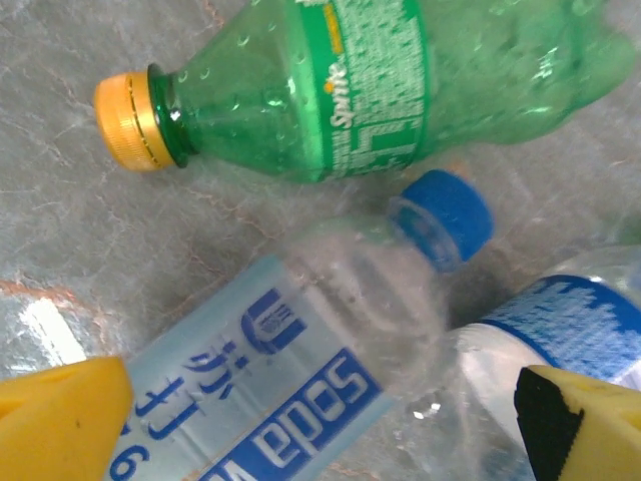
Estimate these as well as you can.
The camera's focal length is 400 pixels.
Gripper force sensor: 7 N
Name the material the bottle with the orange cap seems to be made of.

Green translucent plastic

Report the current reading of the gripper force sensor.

The gripper force sensor reads 7 N.

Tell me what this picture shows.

Several plastic bottles, including a green Sprite bottle and a clear soda water bottle with a blue cap, lie on a grey veined surface between yellow gripper fingers.

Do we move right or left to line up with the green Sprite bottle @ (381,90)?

right

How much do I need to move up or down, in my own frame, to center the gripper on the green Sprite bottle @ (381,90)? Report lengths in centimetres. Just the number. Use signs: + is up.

+6.3

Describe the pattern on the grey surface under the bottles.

Marble-like veins

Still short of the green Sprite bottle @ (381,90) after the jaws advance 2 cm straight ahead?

yes

